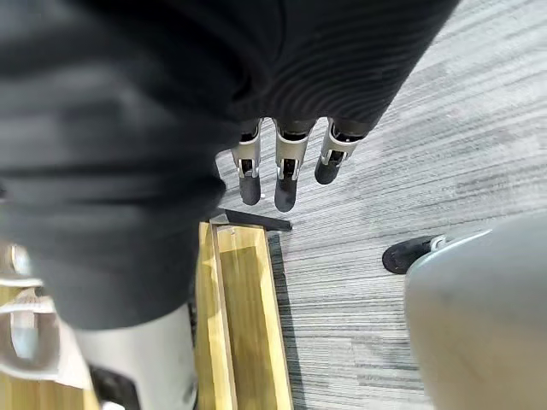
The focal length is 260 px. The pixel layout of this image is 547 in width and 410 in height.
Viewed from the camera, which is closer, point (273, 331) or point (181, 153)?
point (181, 153)

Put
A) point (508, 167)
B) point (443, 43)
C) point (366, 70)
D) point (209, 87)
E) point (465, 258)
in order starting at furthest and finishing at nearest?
point (443, 43) → point (508, 167) → point (465, 258) → point (366, 70) → point (209, 87)

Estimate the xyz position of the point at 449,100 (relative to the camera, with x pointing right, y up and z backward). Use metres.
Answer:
(0.353, 0.223, -0.496)

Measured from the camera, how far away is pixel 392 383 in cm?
51.3

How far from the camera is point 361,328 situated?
553mm

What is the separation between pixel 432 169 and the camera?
503mm

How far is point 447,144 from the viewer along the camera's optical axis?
49.2 centimetres

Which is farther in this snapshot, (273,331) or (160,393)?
(273,331)

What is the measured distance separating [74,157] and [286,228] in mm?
608

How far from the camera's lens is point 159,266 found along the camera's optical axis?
0.053 metres

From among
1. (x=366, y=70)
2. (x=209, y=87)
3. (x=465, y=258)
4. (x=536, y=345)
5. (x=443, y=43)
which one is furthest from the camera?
(x=443, y=43)

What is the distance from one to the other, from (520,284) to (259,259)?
46.6 cm

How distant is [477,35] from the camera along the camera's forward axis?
1.565 feet

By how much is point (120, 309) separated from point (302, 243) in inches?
23.65

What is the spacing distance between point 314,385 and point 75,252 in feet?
2.268

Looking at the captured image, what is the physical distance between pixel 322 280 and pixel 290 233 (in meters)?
0.139

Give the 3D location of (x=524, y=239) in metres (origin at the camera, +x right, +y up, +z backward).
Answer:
(0.172, -0.016, -0.169)

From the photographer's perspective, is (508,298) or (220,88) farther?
(508,298)

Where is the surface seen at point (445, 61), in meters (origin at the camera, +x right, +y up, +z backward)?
(0.352, 0.304, -0.502)

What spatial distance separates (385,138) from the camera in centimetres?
55.2

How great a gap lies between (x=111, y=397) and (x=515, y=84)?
668 mm

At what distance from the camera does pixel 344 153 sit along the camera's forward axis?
0.476 feet

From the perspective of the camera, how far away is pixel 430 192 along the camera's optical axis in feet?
1.649
